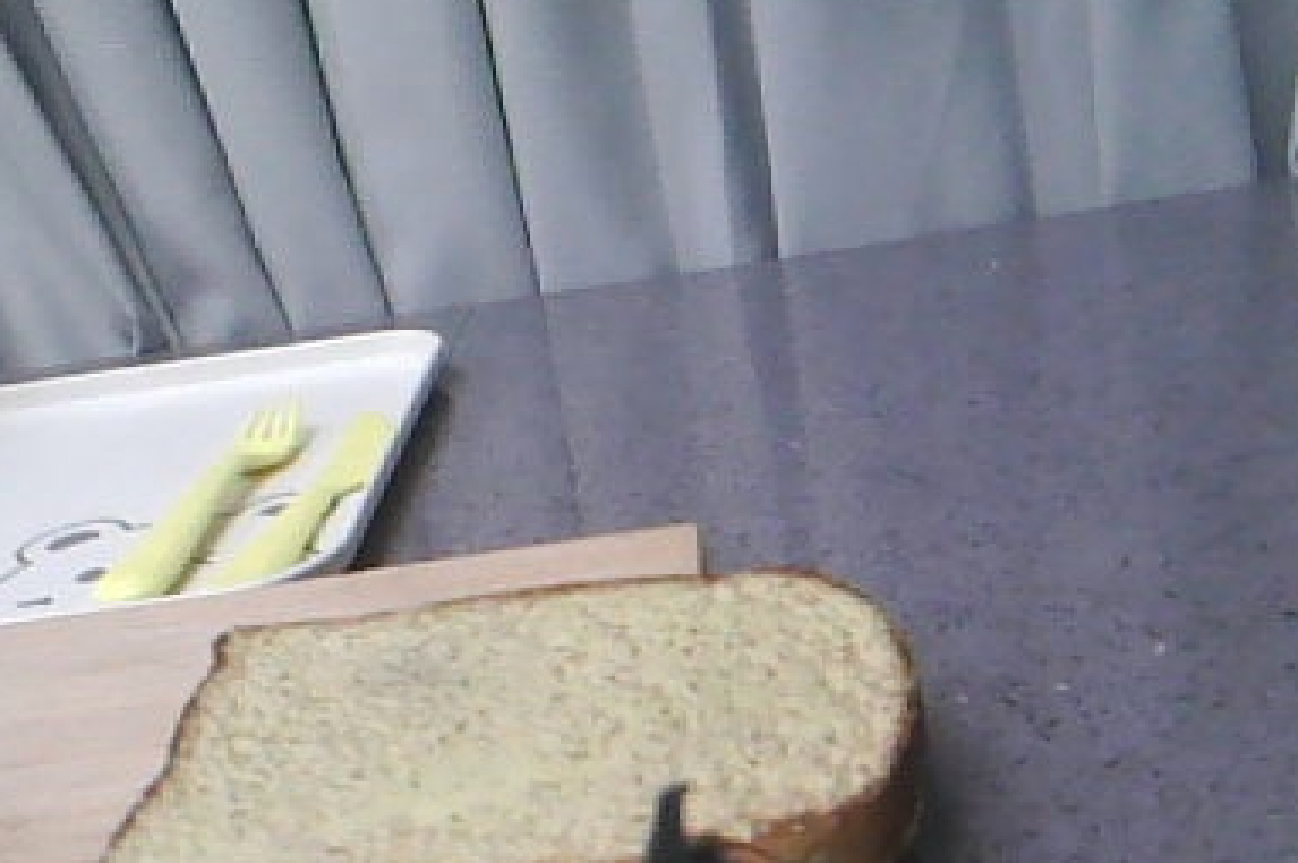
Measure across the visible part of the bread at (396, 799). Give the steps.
Real size ≈ 13.9 cm
Opposite edges: (109, 846), (918, 716)
Apparent size = √((918 - 109)² + (846 - 716)²) = 819 px
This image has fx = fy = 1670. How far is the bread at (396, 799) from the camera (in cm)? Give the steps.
Depth = focal length × real size / apparent size = 1670 × 13.9 / 819 = 28.3 cm
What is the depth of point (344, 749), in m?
0.30
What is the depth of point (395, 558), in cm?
48.9
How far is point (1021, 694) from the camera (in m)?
0.35
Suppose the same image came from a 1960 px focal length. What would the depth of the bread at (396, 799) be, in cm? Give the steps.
Depth = focal length × real size / apparent size = 1960 × 13.9 / 819 = 33.3 cm
